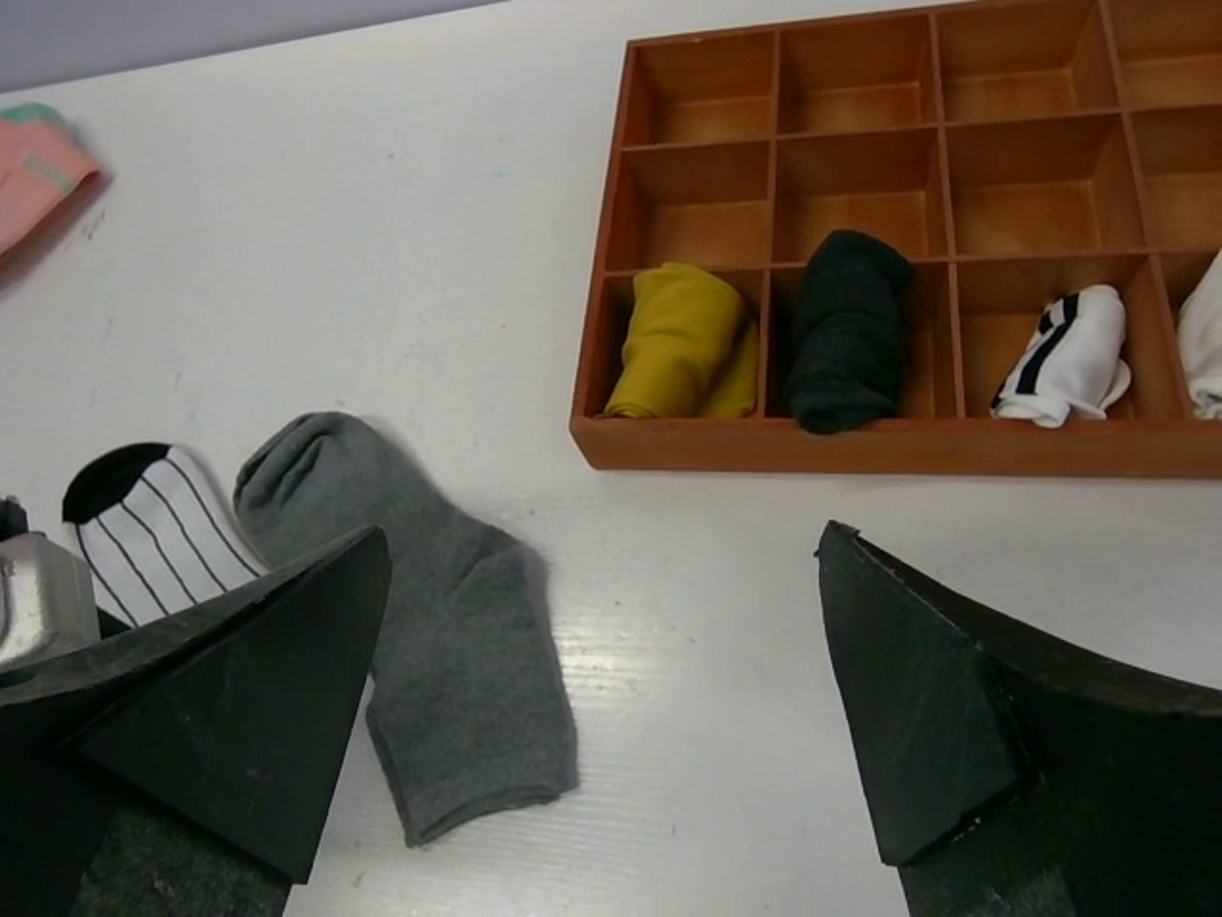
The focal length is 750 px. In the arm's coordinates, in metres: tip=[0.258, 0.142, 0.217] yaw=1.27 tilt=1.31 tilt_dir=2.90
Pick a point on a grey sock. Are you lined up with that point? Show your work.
Grey sock: at (468, 717)
Spot straight below the gripper: (727, 686)
Offset right in the image: about -0.118 m
Offset up in the image: about -0.011 m
Image right, in the arm's axes = (cos(yaw), sin(yaw)) = (cos(1.27), sin(1.27)) = (0.296, 0.955)
Image up, in the arm's axes = (-sin(yaw), cos(yaw)) = (-0.955, 0.296)
Move = offset right * image right + offset up * image up = -0.118 * (0.296, 0.955) + (-0.011) * (-0.955, 0.296) = (-0.024, -0.116) m
Goal = tip + move = (0.258, 0.142) + (-0.024, -0.116) = (0.234, 0.026) m
Distance to move = sqrt((-0.024)^2 + (-0.116)^2) = 0.118 m
Lined up (within 0.02 m)? 0.118 >= 0.02, so no
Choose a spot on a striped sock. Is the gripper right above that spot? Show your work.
Striped sock: at (159, 543)
Spot straight below the gripper: (727, 686)
Offset right in the image: about -0.323 m
Offset up in the image: about 0.087 m
Image right, in the arm's axes = (cos(yaw), sin(yaw)) = (cos(1.27), sin(1.27)) = (0.296, 0.955)
Image up, in the arm's axes = (-sin(yaw), cos(yaw)) = (-0.955, 0.296)
Move = offset right * image right + offset up * image up = -0.323 * (0.296, 0.955) + 0.087 * (-0.955, 0.296) = (-0.179, -0.283) m
Goal = tip + move = (0.258, 0.142) + (-0.179, -0.283) = (0.079, -0.141) m
Distance to move = sqrt((-0.179)^2 + (-0.283)^2) = 0.335 m
Lined up (within 0.02 m)? 0.335 >= 0.02, so no
